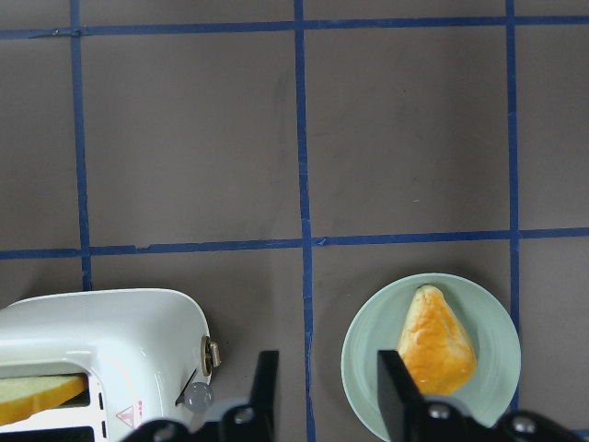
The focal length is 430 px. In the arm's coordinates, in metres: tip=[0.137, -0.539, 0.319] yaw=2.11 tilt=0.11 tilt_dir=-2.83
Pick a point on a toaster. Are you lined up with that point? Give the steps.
Toaster: pixel (140, 344)
Going straight down, the gripper lands at: (301, 276)
Error right in the picture ≈ -0.129 m
Error up in the picture ≈ -0.033 m
Picture right, in the arm's axes = (cos(yaw), sin(yaw)) = (cos(2.11), sin(2.11)) = (-0.513, 0.858)
Picture up, in the arm's axes = (-sin(yaw), cos(yaw)) = (-0.858, -0.513)
Move = error right × picture right + error up × picture up = -0.129 × (-0.513, 0.858) + (-0.033) × (-0.858, -0.513) = (0.094, -0.094) m
Target = tip + move = (0.137, -0.539) + (0.094, -0.094) = (0.231, -0.633) m
Length of the move = √(0.094² + (-0.094)²) = 0.133 m
Lined up (within 0.02 m)? 0.133 ≥ 0.02, so no
